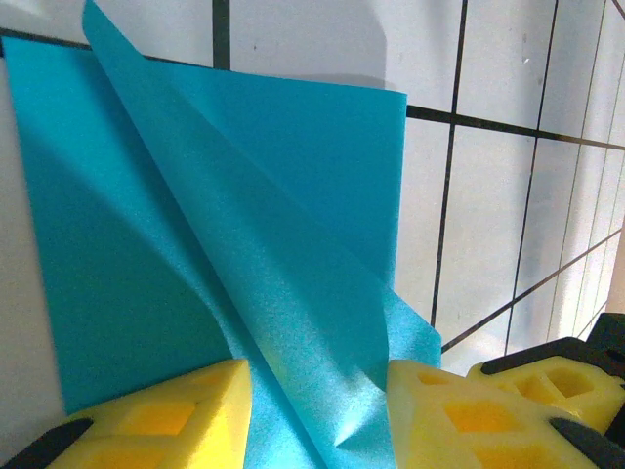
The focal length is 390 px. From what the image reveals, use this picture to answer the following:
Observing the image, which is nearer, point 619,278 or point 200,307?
point 200,307

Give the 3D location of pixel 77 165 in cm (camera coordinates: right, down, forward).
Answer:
(-3.8, -1.2, 6.3)

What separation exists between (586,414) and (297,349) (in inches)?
3.59

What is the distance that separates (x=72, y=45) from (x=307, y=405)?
90 mm

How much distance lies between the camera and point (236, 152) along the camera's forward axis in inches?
3.00

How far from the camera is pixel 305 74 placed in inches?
3.66

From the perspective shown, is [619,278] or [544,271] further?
[619,278]

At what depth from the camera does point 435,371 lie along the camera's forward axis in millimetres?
82

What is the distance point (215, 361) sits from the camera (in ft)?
0.285

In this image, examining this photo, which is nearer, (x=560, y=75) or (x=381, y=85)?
(x=381, y=85)

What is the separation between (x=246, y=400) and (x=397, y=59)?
104 mm

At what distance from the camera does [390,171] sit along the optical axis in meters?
0.120

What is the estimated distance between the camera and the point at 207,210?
7.4cm

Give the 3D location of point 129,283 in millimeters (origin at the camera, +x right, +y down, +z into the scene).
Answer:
(-34, 9, 72)

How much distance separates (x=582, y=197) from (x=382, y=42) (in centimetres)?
29.2

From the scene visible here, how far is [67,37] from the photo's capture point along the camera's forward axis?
0.059m

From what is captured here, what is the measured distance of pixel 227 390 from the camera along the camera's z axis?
0.243ft
